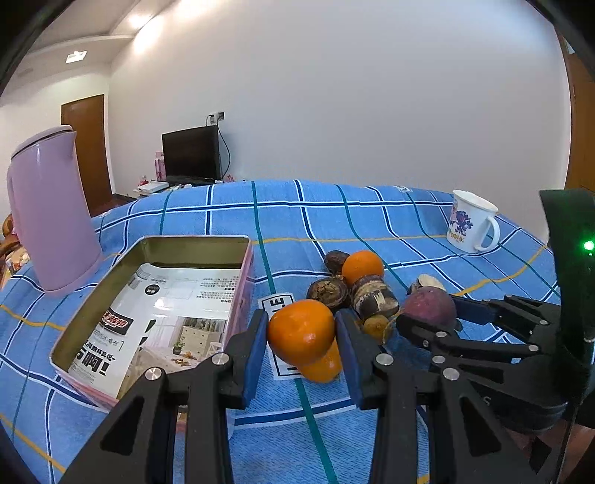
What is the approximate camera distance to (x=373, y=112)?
3.515 ft

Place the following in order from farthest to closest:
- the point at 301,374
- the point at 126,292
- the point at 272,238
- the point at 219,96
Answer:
the point at 219,96
the point at 272,238
the point at 126,292
the point at 301,374

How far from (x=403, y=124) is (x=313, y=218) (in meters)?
1.090

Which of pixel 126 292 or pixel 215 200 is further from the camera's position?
pixel 215 200

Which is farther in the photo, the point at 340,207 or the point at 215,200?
the point at 340,207

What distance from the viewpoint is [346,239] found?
1.156 ft

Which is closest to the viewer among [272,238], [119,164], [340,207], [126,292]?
[126,292]

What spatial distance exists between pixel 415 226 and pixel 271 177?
134.5cm

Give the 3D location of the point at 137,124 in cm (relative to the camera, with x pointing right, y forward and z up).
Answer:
(-210.4, 201.5, 170.3)

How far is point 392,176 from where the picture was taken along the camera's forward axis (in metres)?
1.201

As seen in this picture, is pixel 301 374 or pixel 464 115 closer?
pixel 301 374

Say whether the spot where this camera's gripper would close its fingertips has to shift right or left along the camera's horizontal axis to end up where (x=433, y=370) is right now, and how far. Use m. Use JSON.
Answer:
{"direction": "right", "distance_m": 0.066}

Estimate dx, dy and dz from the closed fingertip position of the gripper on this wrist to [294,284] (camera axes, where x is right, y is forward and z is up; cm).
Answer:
(-0.6, 11.9, 0.5)

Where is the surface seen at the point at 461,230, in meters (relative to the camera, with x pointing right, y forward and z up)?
(0.292, 0.337, 0.047)

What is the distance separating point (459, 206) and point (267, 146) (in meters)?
1.426

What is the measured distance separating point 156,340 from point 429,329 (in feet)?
0.725

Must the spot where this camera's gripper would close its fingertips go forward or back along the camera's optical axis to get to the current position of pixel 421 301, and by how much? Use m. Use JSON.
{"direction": "forward", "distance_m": 0.023}

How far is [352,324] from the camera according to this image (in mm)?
101

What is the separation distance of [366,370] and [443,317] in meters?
0.105

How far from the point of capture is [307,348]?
100 millimetres

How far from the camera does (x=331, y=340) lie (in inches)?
4.25

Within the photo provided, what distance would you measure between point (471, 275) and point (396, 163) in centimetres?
109.2

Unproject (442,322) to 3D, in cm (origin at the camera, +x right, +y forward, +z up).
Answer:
(10.5, 13.9, -4.8)

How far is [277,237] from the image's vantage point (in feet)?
1.088

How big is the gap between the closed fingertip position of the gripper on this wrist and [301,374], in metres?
0.061

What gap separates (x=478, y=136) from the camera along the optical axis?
832 millimetres

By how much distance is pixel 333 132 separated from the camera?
123.6cm
